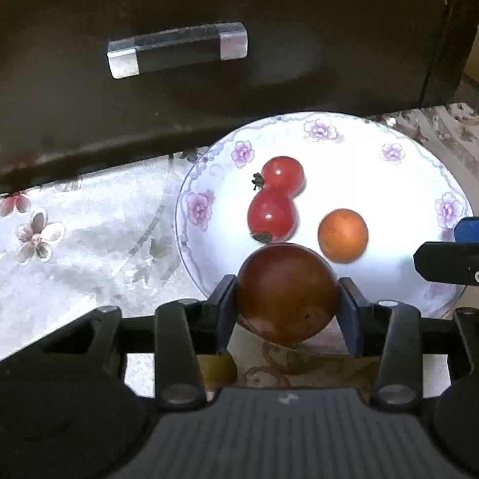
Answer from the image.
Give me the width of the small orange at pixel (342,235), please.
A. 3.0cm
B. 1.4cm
A
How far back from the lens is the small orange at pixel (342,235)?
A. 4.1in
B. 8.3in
B
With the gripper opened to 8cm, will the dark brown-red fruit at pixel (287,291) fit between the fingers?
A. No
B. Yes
B
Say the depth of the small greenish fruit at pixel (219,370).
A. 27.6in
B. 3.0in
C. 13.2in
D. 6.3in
D
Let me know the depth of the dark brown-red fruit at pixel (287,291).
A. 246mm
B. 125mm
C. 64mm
B
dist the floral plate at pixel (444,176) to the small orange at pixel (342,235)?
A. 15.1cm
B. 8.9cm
B
